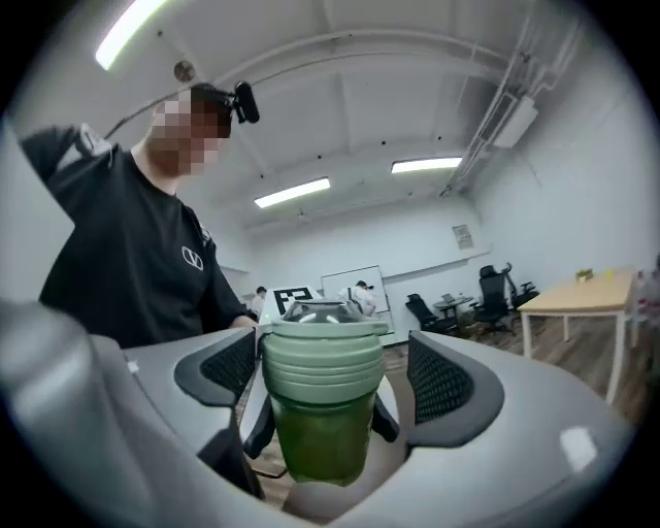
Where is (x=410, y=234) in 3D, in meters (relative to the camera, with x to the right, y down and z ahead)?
(1.834, -0.509, 3.222)

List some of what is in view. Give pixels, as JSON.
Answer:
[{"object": "pale green ribbed lid", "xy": [322, 356]}, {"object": "travel cup", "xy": [315, 438]}]

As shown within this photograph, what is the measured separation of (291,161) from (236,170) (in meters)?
0.97

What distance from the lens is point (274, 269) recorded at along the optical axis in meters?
3.67

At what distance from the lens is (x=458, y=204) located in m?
3.09

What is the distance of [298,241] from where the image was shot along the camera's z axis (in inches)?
145.57

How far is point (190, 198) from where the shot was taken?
7.174 ft

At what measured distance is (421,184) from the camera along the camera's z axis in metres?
3.11

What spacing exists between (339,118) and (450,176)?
256.9 centimetres

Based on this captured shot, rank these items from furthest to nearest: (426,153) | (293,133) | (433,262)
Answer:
(433,262) → (426,153) → (293,133)

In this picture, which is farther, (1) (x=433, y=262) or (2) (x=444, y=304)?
(1) (x=433, y=262)

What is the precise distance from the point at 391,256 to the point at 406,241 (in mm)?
490

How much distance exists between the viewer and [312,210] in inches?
138.28

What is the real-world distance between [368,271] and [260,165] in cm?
278.0

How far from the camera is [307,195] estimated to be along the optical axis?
3.22 meters

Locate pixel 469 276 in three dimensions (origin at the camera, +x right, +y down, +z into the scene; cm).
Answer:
(312.4, 43.4, 274.3)

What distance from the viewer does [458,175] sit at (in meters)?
2.48
